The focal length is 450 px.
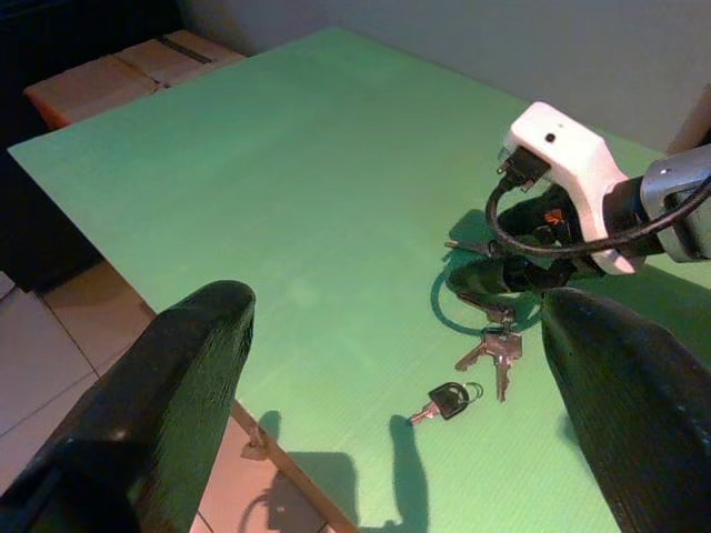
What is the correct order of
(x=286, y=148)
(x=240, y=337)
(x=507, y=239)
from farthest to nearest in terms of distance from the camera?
(x=286, y=148) → (x=507, y=239) → (x=240, y=337)

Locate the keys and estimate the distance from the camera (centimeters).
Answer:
(497, 351), 30.6 centimeters

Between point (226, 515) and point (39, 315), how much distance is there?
1.918ft

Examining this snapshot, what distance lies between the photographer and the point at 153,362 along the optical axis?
0.214ft

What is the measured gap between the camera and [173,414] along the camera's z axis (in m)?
0.062

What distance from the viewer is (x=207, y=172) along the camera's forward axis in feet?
1.409

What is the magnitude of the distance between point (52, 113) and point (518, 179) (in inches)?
31.10

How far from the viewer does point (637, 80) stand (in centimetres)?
45.0

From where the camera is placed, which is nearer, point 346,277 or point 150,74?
point 346,277

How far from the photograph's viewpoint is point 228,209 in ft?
1.302

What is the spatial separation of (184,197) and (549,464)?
35.2cm

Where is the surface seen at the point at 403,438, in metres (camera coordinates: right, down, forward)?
(0.027, 0.101, 0.269)

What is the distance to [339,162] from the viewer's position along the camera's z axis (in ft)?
1.458

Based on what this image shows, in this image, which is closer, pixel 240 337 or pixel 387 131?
pixel 240 337

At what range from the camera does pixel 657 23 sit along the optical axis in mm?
409

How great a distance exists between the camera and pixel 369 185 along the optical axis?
0.423 metres

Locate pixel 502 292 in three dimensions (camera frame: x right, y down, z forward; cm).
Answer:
(10.2, 1.7, 32.1)

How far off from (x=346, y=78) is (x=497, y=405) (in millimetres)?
436
